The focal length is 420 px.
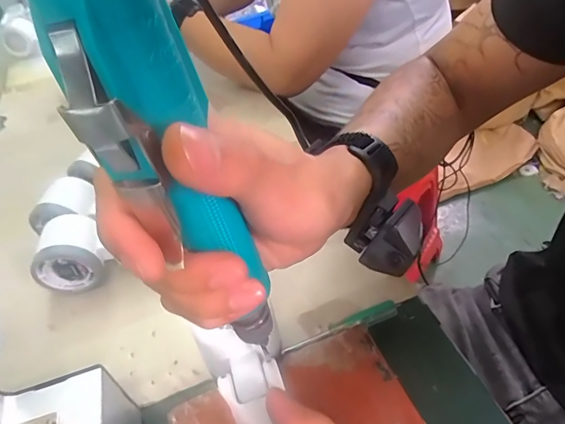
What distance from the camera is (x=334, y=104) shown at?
73.8 centimetres

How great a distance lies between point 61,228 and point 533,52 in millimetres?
414

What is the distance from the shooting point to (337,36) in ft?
1.811

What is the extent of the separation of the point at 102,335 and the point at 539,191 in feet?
4.532

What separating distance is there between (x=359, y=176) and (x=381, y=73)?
512 mm

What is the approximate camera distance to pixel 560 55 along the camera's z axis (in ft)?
0.925

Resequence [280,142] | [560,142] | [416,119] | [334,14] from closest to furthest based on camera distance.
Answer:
[280,142]
[416,119]
[334,14]
[560,142]

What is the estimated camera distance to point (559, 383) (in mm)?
364

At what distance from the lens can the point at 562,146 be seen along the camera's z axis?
128.1cm

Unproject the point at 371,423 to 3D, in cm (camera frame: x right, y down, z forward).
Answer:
(5.3, 12.7, 25.0)

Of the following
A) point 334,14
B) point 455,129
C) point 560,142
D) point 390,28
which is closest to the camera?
point 455,129

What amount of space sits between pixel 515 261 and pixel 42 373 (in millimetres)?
490

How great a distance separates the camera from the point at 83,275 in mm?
384

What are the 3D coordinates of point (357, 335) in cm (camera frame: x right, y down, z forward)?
(5.2, 8.6, 28.9)

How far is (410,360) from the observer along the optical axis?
338 millimetres

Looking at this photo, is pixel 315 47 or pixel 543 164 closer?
pixel 315 47

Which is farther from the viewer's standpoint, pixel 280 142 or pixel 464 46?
pixel 464 46

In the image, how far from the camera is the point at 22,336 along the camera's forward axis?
14.32 inches

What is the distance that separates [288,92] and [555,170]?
3.760 ft

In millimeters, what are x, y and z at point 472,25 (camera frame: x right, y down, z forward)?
(147, -145, 324)

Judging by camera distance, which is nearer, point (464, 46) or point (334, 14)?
point (464, 46)

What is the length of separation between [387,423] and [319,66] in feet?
1.506

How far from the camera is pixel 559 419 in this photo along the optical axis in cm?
35.4
